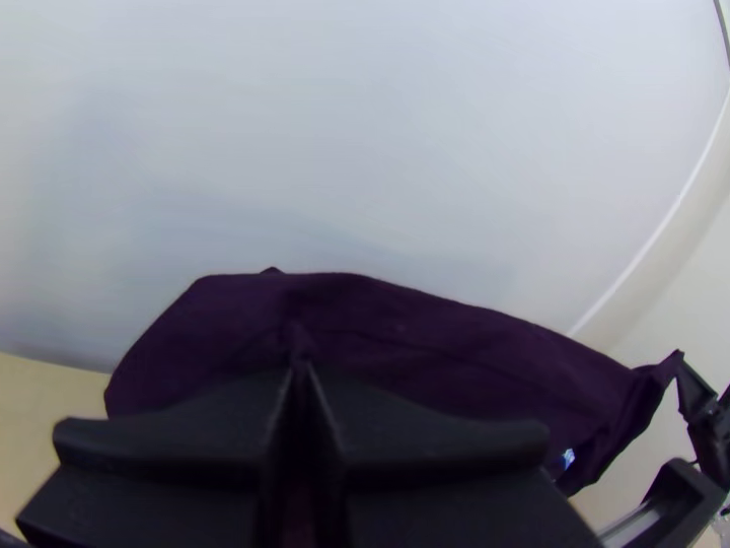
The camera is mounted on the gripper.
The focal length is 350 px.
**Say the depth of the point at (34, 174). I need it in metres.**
0.232

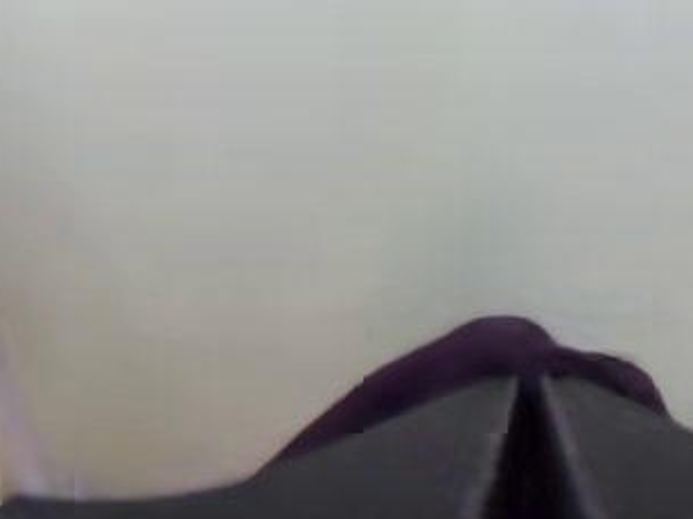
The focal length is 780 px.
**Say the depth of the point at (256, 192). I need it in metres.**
0.594

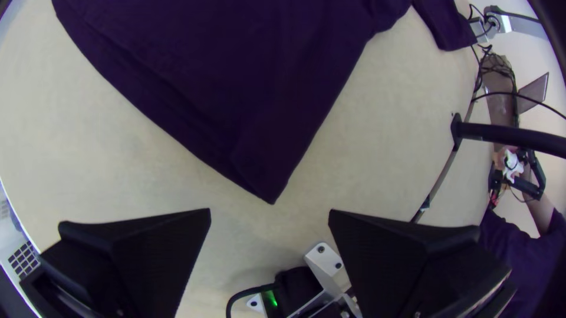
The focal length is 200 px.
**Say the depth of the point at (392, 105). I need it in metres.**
0.192

